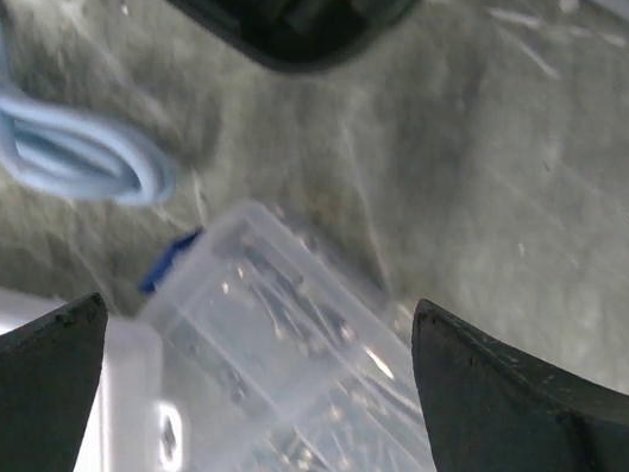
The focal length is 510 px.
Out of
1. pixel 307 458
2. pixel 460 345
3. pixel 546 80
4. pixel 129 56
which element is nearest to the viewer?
pixel 460 345

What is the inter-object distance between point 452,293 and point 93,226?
6.58 inches

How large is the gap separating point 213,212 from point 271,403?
9.3cm

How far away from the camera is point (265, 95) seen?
0.651 feet

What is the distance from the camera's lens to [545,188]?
0.18m

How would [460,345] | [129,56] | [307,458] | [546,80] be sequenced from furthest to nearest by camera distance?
[307,458], [129,56], [546,80], [460,345]

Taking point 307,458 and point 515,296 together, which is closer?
point 515,296

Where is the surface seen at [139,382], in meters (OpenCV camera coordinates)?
(-0.072, 0.060, 0.205)

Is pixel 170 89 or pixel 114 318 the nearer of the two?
pixel 170 89

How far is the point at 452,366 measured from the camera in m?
0.11

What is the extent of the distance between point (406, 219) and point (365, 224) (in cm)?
1.5

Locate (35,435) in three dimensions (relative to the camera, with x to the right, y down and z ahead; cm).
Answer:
(-5.8, 4.2, 10.1)

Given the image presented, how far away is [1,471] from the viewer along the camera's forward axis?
0.09 metres

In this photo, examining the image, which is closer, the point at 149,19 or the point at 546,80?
the point at 546,80

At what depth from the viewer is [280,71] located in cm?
16.1

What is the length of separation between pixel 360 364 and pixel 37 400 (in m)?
0.14

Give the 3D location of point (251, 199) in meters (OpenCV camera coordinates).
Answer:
(-0.026, -0.015, 0.212)

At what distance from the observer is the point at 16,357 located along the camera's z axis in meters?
0.09

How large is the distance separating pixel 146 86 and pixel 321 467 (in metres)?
0.19

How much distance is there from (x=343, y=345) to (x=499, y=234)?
7.7cm

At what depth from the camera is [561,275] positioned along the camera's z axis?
0.602ft

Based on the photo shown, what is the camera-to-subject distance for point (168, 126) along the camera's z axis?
21.5 centimetres

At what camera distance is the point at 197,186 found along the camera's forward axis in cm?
21.8
